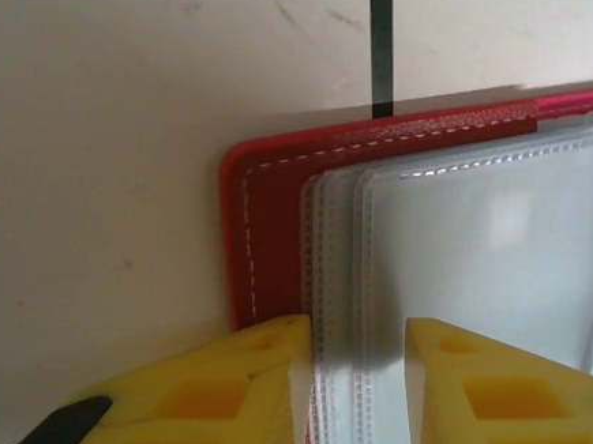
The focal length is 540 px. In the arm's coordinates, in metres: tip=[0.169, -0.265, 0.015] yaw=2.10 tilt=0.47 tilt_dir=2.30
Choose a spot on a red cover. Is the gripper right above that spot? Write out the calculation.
Red cover: at (263, 170)
Going straight down, the gripper lands at: (351, 333)
Gap right in the image ≈ -0.013 m
Gap up in the image ≈ 0.033 m
Image right, in the arm's axes = (cos(yaw), sin(yaw)) = (cos(2.10), sin(2.10)) = (-0.505, 0.863)
Image up, in the arm's axes = (-sin(yaw), cos(yaw)) = (-0.863, -0.505)
Move = gap right × image right + gap up × image up = -0.013 × (-0.505, 0.863) + 0.033 × (-0.863, -0.505) = (-0.022, -0.028) m
New position = tip + move = (0.169, -0.265) + (-0.022, -0.028) = (0.147, -0.293) m
Length of the move = √((-0.022)² + (-0.028)²) = 0.036 m
Lined up (within 0.02 m)? 0.036 ≥ 0.02, so no
